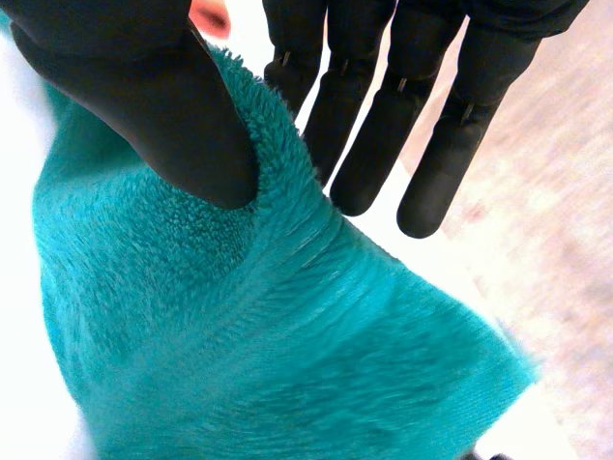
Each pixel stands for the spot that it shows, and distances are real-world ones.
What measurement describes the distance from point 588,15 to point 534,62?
0.249 ft

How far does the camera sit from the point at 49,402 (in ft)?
0.71

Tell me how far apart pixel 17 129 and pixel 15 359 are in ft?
0.57

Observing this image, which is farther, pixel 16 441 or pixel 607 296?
pixel 607 296

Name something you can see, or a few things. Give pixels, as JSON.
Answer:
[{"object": "towel", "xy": [238, 336]}]

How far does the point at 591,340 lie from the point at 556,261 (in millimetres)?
119

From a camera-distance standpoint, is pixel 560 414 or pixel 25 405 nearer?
pixel 25 405

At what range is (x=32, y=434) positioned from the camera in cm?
20.5

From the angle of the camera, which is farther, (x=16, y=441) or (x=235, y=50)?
(x=235, y=50)

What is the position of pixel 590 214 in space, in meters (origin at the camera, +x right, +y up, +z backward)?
(0.395, 0.022, -0.528)

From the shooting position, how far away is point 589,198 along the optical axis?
1.731 feet

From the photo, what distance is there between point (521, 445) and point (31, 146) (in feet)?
2.09

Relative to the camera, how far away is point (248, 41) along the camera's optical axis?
0.58 metres

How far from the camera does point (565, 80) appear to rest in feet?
1.74

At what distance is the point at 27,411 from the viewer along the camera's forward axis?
8.24 inches

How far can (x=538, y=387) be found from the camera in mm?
596

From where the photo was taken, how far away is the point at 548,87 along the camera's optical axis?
0.55 meters

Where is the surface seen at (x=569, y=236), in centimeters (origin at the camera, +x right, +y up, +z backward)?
(37.8, -0.9, -54.8)
